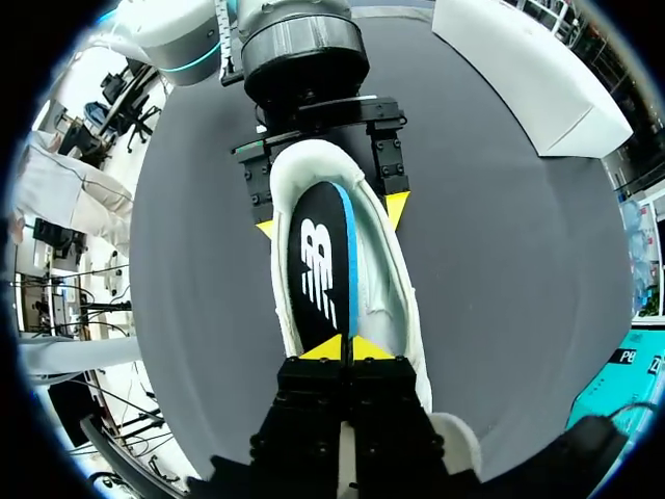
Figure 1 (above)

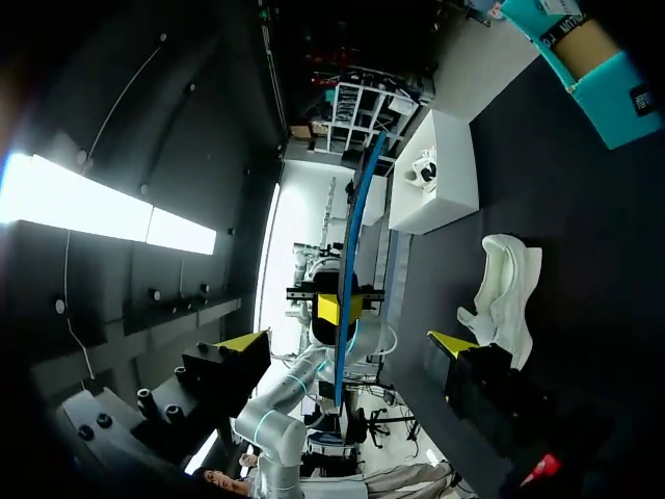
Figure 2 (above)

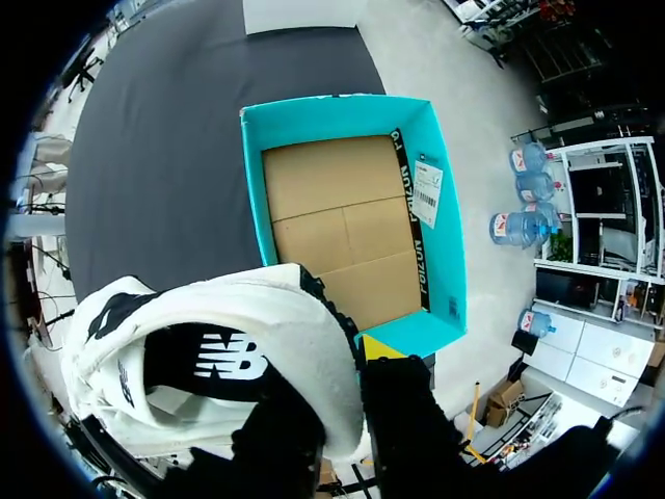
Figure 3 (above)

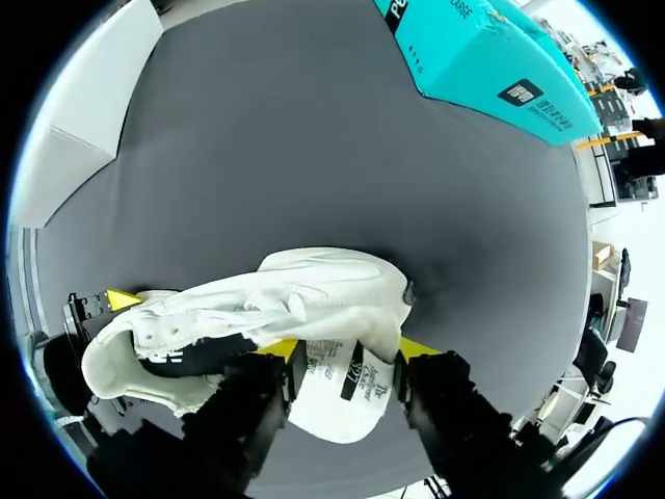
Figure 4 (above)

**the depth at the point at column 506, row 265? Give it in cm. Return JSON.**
{"answer_cm": 24.1}

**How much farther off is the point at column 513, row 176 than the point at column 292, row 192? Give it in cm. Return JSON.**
{"answer_cm": 5.6}

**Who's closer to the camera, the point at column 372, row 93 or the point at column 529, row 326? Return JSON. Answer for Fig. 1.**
{"answer": "point at column 529, row 326"}

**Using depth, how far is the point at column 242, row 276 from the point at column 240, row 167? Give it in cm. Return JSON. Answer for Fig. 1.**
{"answer_cm": 13.3}

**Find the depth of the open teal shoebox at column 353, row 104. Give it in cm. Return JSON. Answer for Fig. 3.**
{"answer_cm": 26.1}

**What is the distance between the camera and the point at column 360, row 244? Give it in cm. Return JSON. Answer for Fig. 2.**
{"answer_cm": 234.0}

